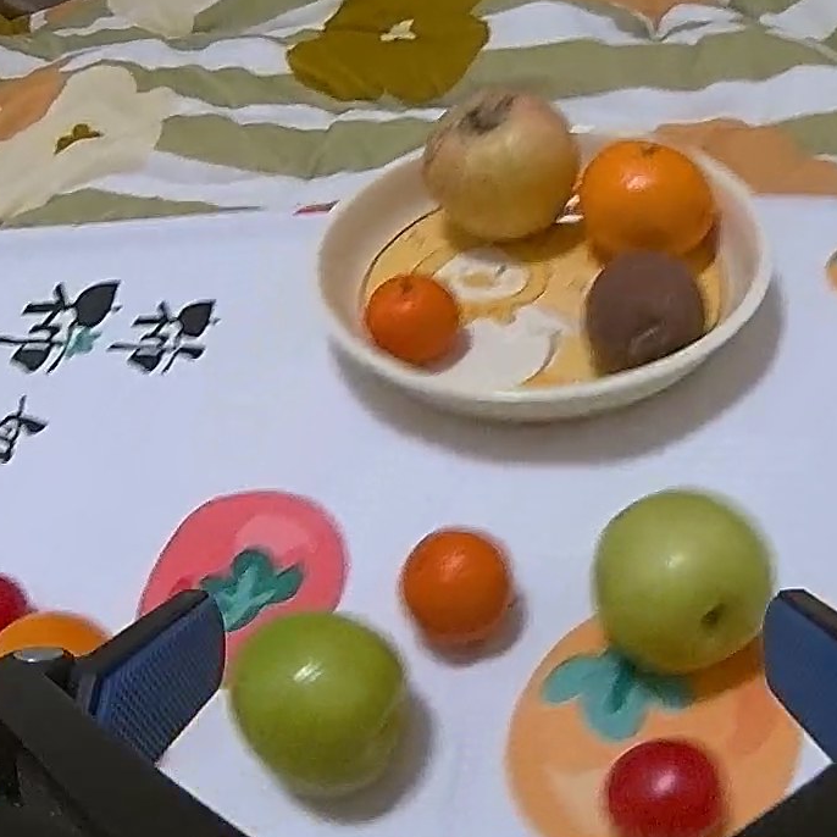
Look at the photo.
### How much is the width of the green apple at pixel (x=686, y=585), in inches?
Approx. 2.0 in.

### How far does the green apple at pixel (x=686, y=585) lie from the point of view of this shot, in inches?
Approx. 9.6 in.

